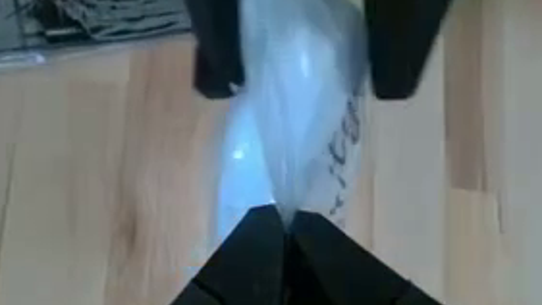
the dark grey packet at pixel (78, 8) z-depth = 10.6in
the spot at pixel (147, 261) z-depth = 10.7in
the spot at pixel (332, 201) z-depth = 4.6in
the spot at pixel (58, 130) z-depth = 10.3in
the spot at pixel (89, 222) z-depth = 10.3in
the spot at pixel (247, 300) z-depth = 2.8in
